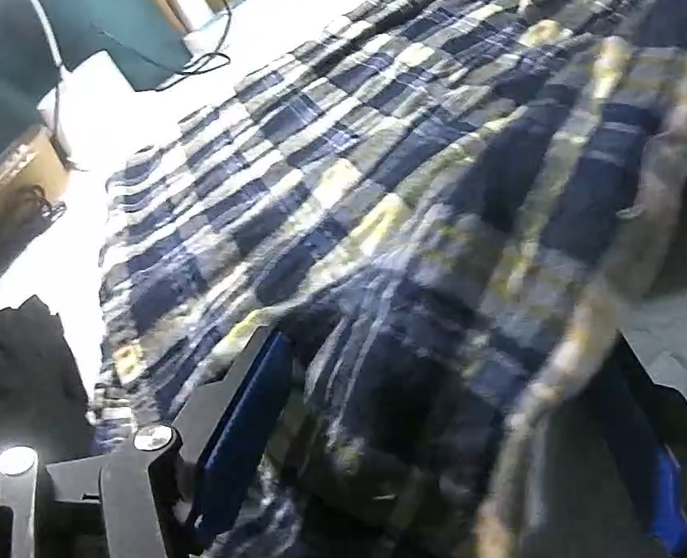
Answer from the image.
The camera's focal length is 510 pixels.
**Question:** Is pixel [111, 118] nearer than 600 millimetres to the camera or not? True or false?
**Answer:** True.

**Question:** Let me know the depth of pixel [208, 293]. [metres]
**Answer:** 0.175 metres.

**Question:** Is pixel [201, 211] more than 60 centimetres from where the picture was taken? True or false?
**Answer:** False.

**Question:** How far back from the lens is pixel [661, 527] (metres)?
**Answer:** 0.061 metres.

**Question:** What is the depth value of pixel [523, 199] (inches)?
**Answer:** 3.5 inches.

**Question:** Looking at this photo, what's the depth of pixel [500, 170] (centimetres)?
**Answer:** 9.3 centimetres.

